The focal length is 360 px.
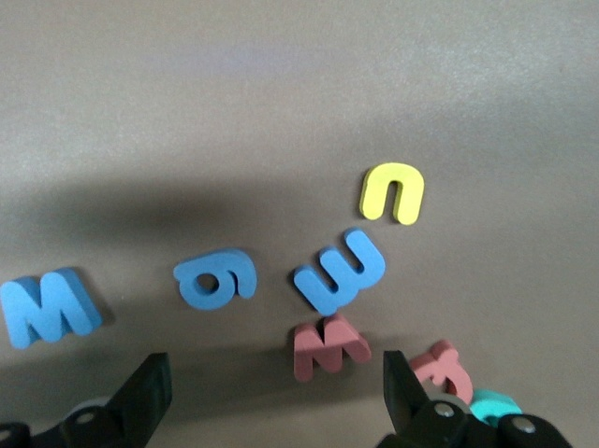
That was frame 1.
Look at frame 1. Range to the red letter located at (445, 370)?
The red letter located at (445, 370) sits about 16.2 centimeters away.
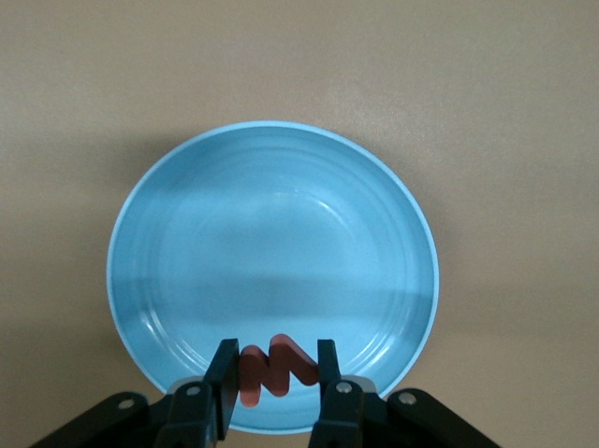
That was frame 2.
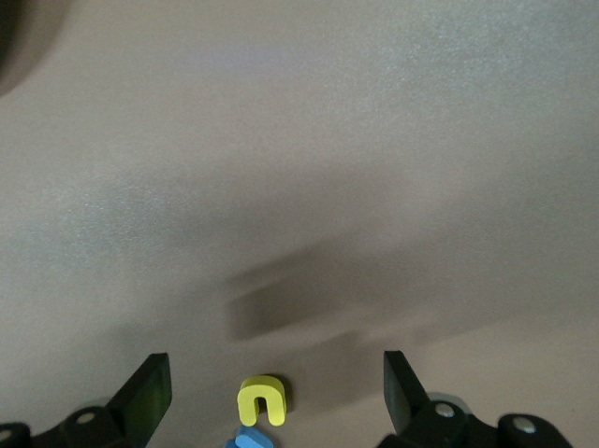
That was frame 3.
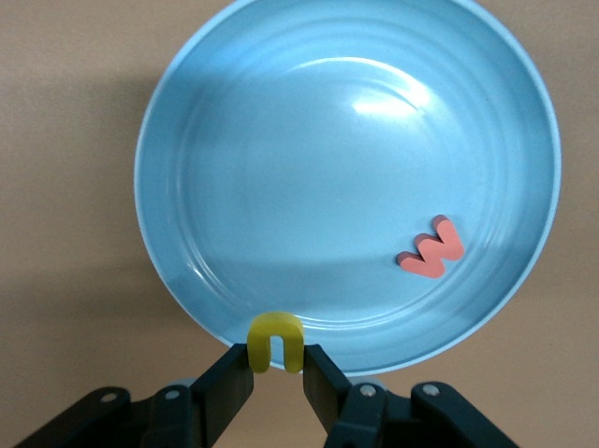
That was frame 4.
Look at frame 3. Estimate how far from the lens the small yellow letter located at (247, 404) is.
Maybe 18.0 centimeters.
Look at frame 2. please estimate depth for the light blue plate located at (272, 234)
I'd estimate 23.2 centimeters.
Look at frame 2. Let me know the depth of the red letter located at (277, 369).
It's roughly 15.0 centimeters from the lens.
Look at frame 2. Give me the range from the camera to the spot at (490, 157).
The spot at (490, 157) sits about 22.2 centimeters away.
